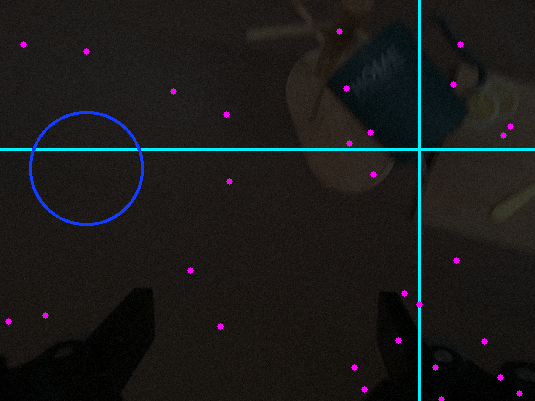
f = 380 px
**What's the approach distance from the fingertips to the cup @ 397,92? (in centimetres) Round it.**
13 cm

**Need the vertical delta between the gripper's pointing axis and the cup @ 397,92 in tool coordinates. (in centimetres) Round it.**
11 cm up

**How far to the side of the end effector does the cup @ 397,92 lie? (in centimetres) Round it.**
9 cm right

